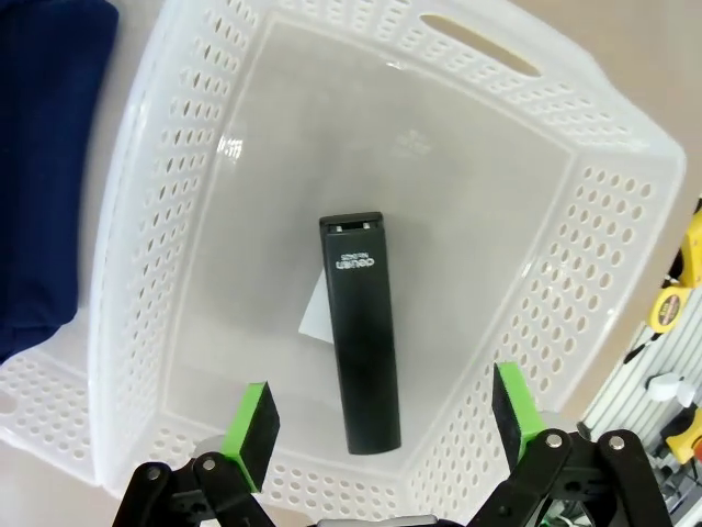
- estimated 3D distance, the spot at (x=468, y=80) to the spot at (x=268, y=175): 4.4 inches.
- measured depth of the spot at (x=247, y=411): 4.7 inches.
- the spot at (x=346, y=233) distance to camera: 6.9 inches.
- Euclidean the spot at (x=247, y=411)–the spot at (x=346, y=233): 3.4 inches.
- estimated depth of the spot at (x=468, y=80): 7.0 inches.
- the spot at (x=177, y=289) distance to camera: 8.3 inches.
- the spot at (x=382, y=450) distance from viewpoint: 7.6 inches.
